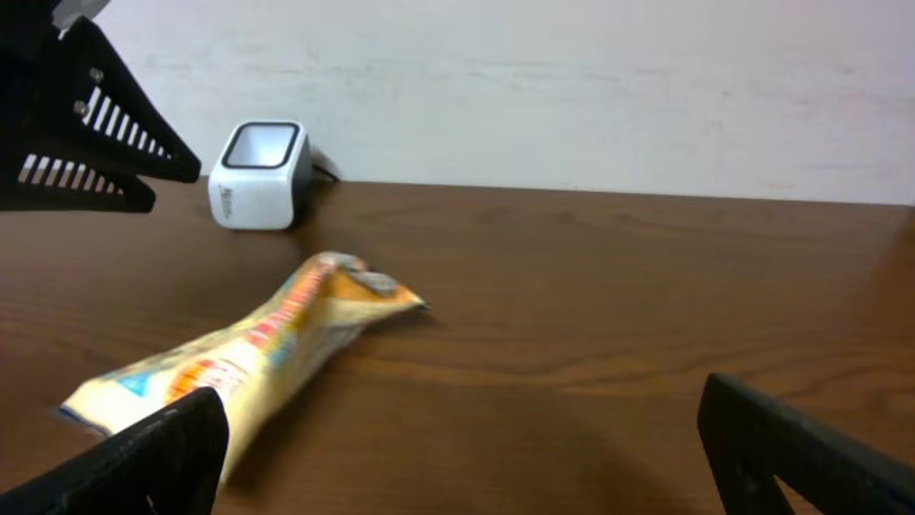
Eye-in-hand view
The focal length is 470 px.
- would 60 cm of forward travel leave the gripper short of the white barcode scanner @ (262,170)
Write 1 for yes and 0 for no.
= 0
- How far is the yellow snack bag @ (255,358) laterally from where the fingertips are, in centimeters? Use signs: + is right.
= -10.6
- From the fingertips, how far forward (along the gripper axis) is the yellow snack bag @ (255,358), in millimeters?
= 128
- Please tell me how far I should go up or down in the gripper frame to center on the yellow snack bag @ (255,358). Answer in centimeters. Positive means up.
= -8.1
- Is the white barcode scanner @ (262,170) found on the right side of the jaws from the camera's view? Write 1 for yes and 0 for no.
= 0
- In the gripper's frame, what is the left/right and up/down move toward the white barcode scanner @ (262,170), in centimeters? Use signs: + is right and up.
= [-19.9, -4.7]
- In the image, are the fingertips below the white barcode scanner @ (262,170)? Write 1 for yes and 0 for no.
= 1
